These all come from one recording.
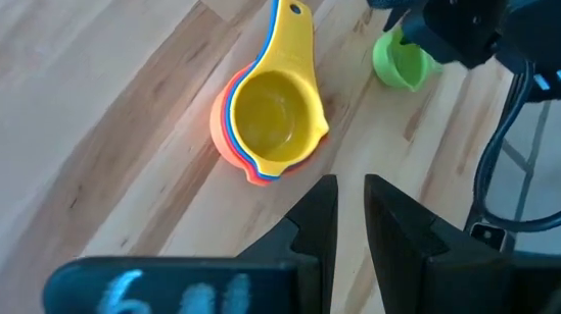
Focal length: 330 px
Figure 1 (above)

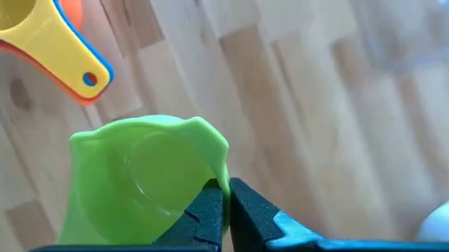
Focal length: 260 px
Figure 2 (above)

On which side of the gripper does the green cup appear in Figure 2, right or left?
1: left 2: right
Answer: 1: left
